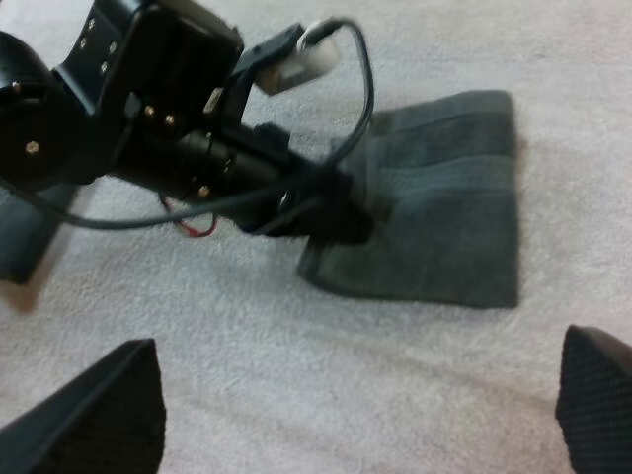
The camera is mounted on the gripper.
Operator: Please identify which of the spot at (337,143) and the spot at (230,435) is nearest the camera. Answer in a sentence.
Robot: That would be the spot at (230,435).
Operator: Can you tell how far the spot at (339,91) is from the camera? Tell me briefly.
Robot: Approximately 54.7 centimeters.
Operator: hey which is further back, the spot at (153,234) or the spot at (298,344)
Tell me briefly.
Robot: The spot at (153,234), by depth.
Operator: Give the depth of the spot at (603,200) relative to the camera. Tell me briefly.
Robot: Close to 43.8 centimeters.
Operator: distance from camera to the spot at (380,309)? Tell me briefly.
Robot: Depth: 45.4 centimeters.
Operator: How far is the spot at (337,143) away from the spot at (298,344)? Tell me briefly.
Robot: approx 17.8 centimeters
